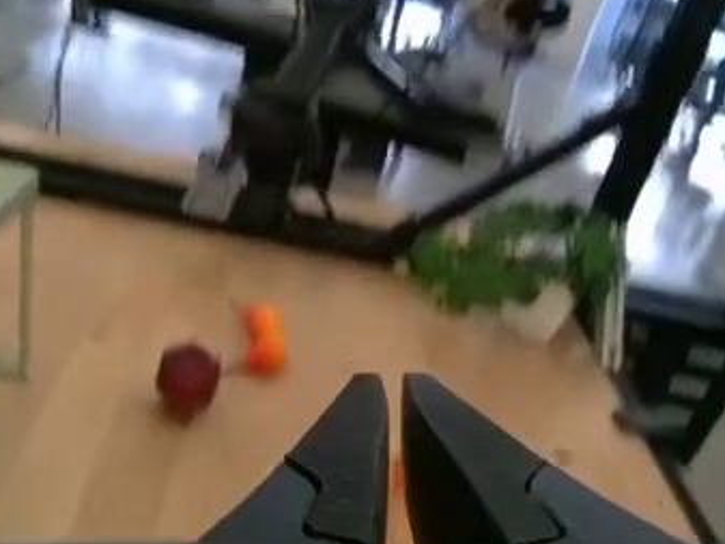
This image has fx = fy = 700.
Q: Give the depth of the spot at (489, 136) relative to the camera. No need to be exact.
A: roughly 44 inches
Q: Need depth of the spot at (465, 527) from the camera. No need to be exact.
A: roughly 3 inches
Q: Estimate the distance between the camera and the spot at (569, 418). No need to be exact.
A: roughly 24 inches
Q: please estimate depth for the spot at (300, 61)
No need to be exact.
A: roughly 29 inches
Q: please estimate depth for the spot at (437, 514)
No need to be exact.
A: roughly 3 inches
